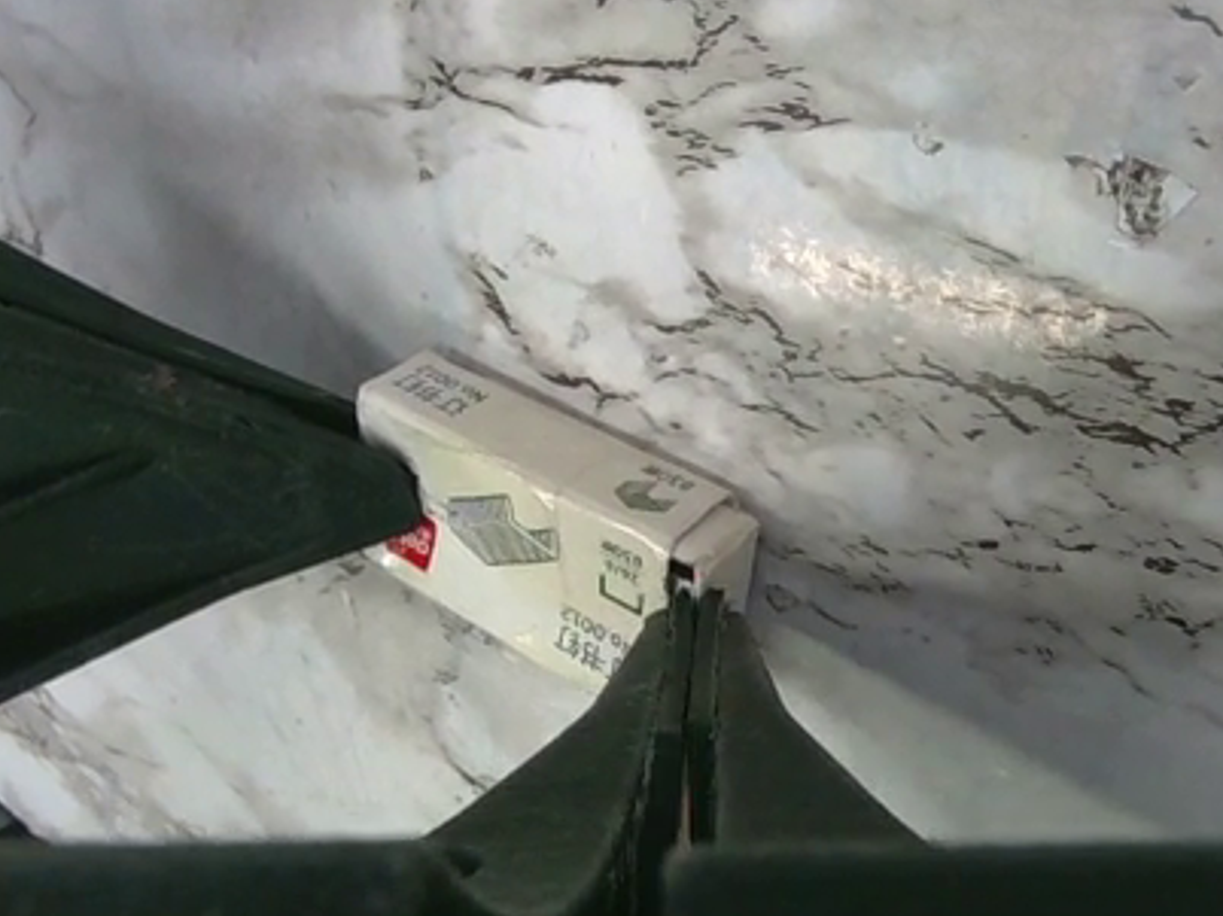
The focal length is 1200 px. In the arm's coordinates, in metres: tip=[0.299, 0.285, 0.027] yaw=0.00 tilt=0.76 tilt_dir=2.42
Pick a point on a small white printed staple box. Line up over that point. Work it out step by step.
Small white printed staple box: pixel (555, 537)
Spot straight below the gripper: (760, 598)
Offset right in the image ~ -0.022 m
Offset up in the image ~ 0.009 m
Image right, in the arm's axes = (cos(yaw), sin(yaw)) = (cos(0.00), sin(0.00)) = (1.000, 0.000)
Image up, in the arm's axes = (-sin(yaw), cos(yaw)) = (0.000, 1.000)
Move = offset right * image right + offset up * image up = -0.022 * (1.000, 0.000) + 0.009 * (0.000, 1.000) = (-0.022, 0.009) m
Goal = tip + move = (0.299, 0.285) + (-0.022, 0.009) = (0.277, 0.294) m
Distance to move = sqrt((-0.022)**2 + 0.009**2) = 0.024 m
Lined up before the move (within 0.02 m)? 0.024 >= 0.02, so no
